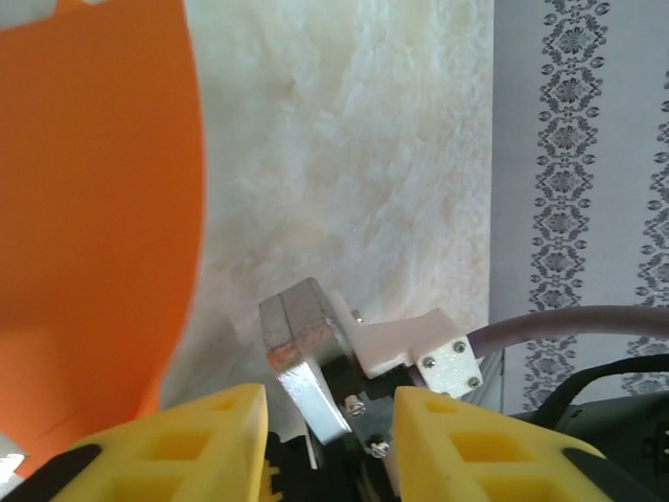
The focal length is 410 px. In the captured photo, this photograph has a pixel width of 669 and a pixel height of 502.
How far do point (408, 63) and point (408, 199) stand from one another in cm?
9.9

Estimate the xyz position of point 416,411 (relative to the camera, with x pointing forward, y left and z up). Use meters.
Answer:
(0.076, -0.017, -0.029)

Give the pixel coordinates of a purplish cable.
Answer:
(585, 319)

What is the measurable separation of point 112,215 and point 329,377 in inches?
3.44

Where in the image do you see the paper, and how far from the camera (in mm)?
[94,209], 129 mm

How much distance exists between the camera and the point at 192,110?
155mm

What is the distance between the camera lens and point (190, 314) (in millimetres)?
163

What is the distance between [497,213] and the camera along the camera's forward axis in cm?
62.5

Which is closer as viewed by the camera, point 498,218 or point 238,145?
point 238,145

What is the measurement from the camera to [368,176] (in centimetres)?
26.7

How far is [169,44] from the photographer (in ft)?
0.47

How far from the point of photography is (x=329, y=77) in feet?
0.73

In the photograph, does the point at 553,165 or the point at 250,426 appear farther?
the point at 553,165

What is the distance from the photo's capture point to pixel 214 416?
0.07 meters

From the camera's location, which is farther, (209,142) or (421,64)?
(421,64)

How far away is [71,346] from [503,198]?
0.61 metres

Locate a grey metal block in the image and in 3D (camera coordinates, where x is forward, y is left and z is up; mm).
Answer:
(298, 335), at (116, 8, -23)

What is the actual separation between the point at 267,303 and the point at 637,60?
58.1 centimetres

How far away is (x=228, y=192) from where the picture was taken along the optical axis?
6.83 inches

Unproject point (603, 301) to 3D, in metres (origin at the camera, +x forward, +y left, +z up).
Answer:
(0.586, -0.397, -0.068)
